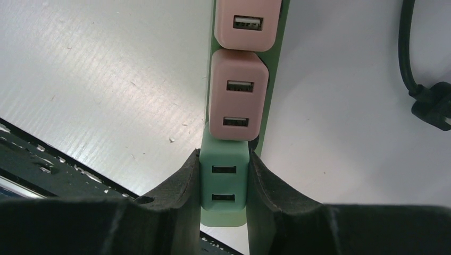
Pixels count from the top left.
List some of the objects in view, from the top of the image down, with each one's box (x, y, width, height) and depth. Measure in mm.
1. pink plastic block: [214, 0, 67, 52], 97 mm
2. black cable: [398, 0, 25, 96], 188 mm
3. green plastic strip: [205, 0, 85, 156], 148 mm
4. pink plastic block: [209, 49, 60, 92], 106 mm

